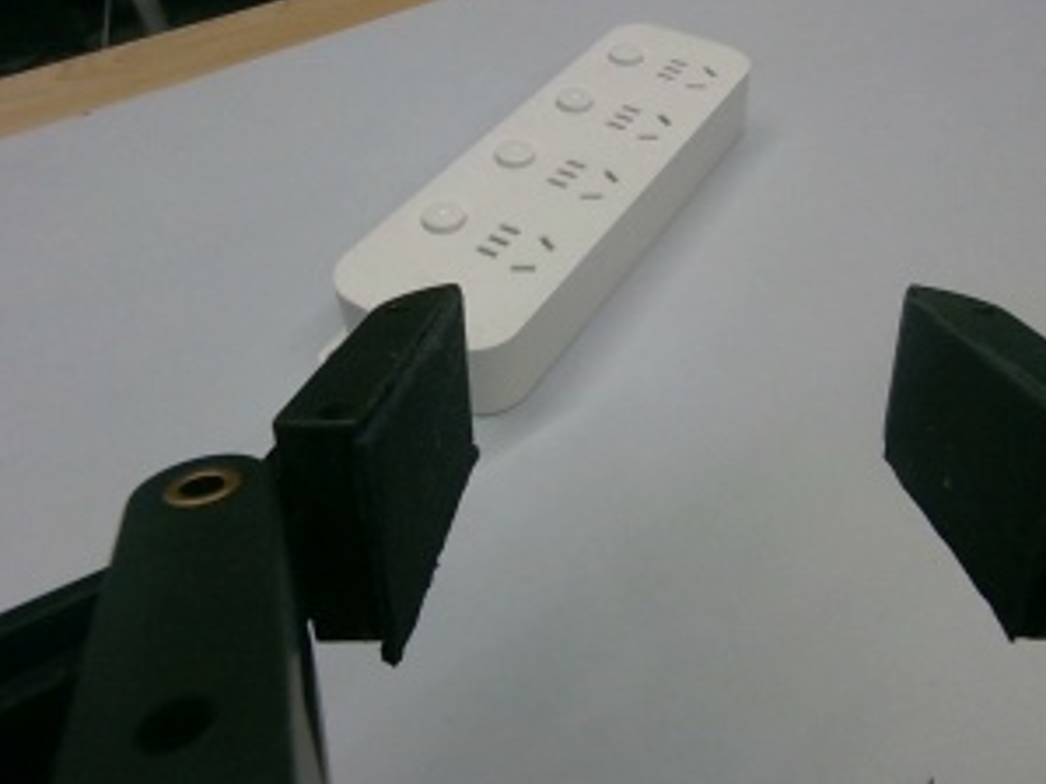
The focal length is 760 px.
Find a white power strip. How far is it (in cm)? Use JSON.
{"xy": [529, 225], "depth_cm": 25.7}
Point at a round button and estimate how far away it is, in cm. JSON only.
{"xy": [446, 215], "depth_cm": 25.6}
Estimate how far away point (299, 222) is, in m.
0.30
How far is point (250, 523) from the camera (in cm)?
6.8
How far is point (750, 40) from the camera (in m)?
0.40
